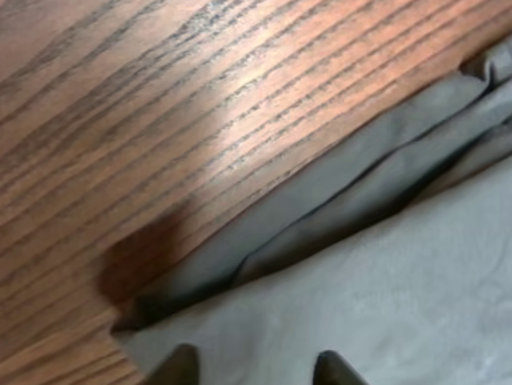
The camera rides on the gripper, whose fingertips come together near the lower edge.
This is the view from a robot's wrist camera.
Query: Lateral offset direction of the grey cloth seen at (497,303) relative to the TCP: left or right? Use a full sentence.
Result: To center on the grey cloth seen at (497,303), the arm must translate right.
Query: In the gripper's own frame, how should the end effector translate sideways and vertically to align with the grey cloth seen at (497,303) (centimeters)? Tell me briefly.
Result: It's 11.5 centimeters to the right and 5.9 centimeters down.
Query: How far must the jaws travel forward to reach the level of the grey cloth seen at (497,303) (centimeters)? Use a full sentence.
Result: Measured along the approach axis, the fingertips are short of the grey cloth seen at (497,303) by 9.7 centimeters.
